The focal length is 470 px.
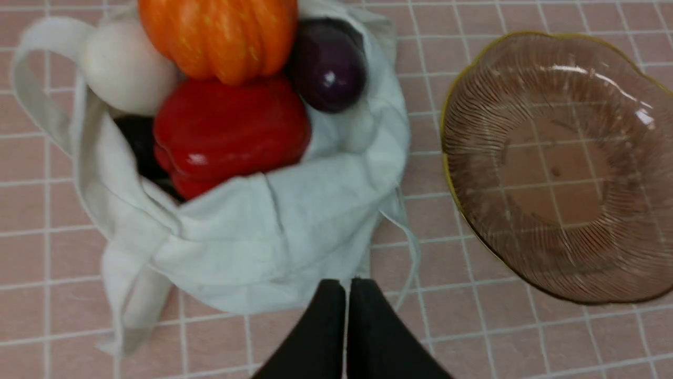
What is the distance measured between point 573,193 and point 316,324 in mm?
410

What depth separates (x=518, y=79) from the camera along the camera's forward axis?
0.439m

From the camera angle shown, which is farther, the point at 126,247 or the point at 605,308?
the point at 605,308

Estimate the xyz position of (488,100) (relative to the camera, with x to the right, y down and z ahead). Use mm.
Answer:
(137, -86, 433)

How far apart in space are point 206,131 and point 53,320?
19.7 cm

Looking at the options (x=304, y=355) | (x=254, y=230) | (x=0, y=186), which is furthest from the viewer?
(x=0, y=186)

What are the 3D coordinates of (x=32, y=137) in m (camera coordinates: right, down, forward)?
(-0.236, -0.045, 0.370)

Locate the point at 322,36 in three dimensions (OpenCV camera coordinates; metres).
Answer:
(-0.009, -0.093, 0.277)

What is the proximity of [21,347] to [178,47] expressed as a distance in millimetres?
241

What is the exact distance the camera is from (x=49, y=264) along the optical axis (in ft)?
1.137

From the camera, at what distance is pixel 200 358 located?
1.139 feet

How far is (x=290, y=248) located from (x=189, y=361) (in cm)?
15.0

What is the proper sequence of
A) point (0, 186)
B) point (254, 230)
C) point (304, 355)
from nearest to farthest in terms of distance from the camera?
point (304, 355) < point (254, 230) < point (0, 186)

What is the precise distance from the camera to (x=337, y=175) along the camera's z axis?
26.9 centimetres

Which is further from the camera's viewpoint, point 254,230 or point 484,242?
point 484,242

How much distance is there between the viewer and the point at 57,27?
0.264 metres

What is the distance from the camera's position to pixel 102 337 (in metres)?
0.340

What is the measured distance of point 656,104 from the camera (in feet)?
1.458

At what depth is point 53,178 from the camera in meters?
0.364

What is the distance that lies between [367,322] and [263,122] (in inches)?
7.53

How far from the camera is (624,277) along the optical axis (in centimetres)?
40.0

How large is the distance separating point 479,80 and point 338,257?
22.8 centimetres

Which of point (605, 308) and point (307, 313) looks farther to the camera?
point (605, 308)
